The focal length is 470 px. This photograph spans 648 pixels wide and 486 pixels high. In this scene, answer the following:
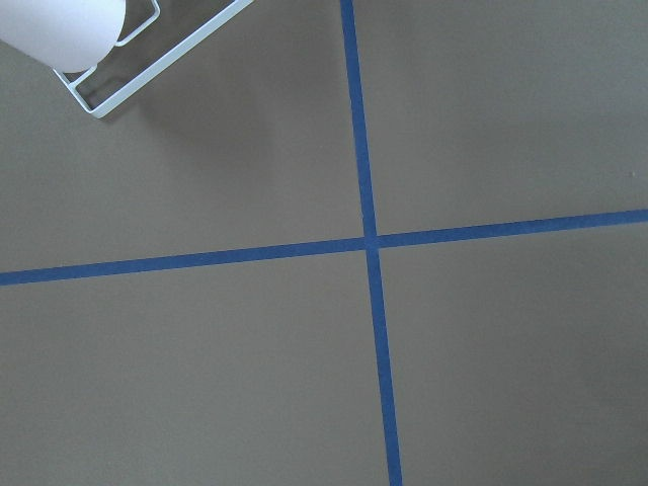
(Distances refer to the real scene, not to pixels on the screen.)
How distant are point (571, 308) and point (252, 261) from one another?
0.815 ft

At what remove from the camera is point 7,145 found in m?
0.37

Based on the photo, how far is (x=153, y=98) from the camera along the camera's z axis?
372 mm

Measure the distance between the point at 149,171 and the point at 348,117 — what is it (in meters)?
0.16

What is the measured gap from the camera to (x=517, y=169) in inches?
14.38

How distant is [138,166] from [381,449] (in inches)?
11.42

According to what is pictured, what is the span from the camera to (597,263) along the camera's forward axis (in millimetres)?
362

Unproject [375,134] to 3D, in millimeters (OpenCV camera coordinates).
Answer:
(40, -87, 368)

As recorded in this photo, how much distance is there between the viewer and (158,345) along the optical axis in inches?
14.45

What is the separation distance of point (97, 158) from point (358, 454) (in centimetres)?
30.8

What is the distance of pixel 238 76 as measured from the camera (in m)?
0.37

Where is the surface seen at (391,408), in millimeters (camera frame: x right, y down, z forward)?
(51, 125, 362)

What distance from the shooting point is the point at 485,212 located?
36.5 centimetres

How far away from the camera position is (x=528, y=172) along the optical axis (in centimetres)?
36.5

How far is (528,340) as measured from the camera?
362 mm

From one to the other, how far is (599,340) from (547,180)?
0.424 feet

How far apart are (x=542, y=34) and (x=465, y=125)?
0.308ft

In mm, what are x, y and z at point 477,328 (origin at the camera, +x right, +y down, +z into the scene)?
(118, 64, 363)
